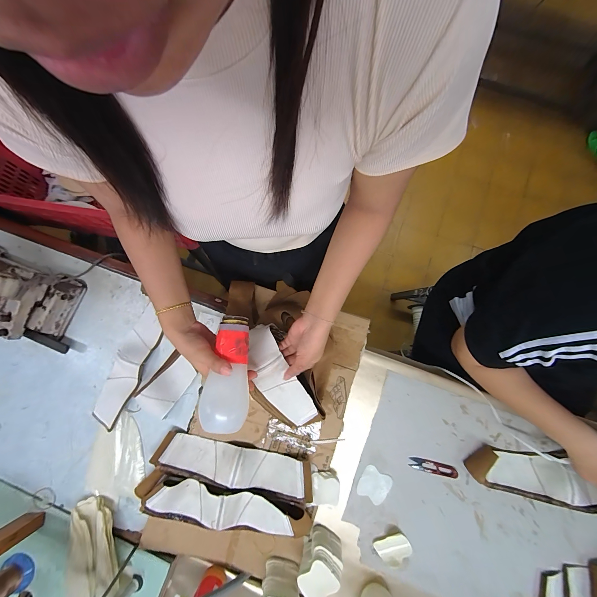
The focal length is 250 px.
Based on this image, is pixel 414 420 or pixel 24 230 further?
pixel 24 230

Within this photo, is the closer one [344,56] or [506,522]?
[344,56]

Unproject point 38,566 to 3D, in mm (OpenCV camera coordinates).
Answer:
(-534, 550, 521)

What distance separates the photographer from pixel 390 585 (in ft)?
1.720

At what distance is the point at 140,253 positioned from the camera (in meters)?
0.385

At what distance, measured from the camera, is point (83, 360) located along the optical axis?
58.5cm

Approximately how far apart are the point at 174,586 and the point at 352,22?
0.903 m

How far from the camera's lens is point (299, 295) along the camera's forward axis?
0.605 metres

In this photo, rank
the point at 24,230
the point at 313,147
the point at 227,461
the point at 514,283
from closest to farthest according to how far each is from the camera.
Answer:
the point at 313,147, the point at 514,283, the point at 227,461, the point at 24,230

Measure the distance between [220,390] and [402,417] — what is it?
16.95 inches

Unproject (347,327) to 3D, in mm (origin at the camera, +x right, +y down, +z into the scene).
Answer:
(118, 69, 607)

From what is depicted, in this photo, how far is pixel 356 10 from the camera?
0.445 ft

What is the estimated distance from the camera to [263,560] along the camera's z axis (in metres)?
0.534

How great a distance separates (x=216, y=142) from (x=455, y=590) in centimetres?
88.2

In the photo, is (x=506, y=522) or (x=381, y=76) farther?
(x=506, y=522)

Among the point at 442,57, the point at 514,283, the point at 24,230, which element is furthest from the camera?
the point at 24,230

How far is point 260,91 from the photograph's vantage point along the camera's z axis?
167 mm

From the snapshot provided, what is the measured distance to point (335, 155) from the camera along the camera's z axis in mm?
216

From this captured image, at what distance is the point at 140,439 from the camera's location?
0.558 meters

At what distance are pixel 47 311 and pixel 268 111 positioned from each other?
2.292ft

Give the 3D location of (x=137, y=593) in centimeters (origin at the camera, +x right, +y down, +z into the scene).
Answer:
(-32.1, 58.9, 50.7)

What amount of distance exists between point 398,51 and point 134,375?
2.219 ft

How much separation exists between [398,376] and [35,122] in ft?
2.185
